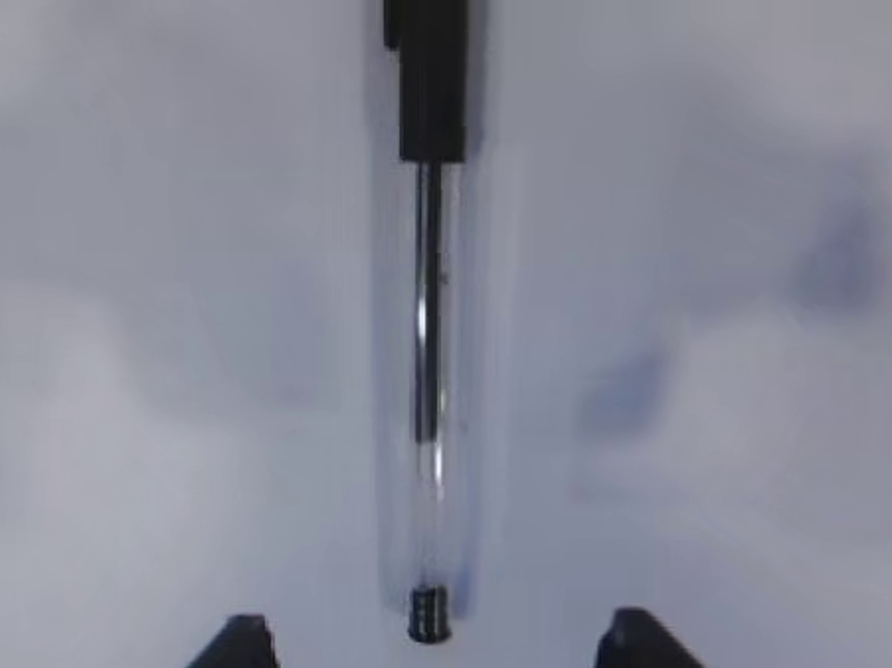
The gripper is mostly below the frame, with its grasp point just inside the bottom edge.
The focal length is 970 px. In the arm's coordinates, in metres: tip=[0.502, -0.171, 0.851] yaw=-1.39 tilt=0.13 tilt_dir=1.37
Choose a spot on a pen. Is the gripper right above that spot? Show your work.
Pen: at (434, 70)
Going straight down, the gripper lands at: (464, 455)
Error right in the picture ≈ -0.006 m
Error up in the picture ≈ 0.066 m
Picture right, in the arm's axes = (cos(yaw), sin(yaw)) = (cos(-1.39), sin(-1.39)) = (0.180, -0.984)
Picture up, in the arm's axes = (-sin(yaw), cos(yaw)) = (0.984, 0.180)
Move = error right · picture right + error up · picture up = -0.006 · (0.180, -0.984) + 0.066 · (0.984, 0.180) = (0.064, 0.018) m
Goal = tip + move = (0.502, -0.171) + (0.064, 0.018) = (0.566, -0.153) m
Distance to move = √(0.064² + 0.018²) = 0.066 m
Lined up (within 0.02 m)? 0.066 ≥ 0.02, so no
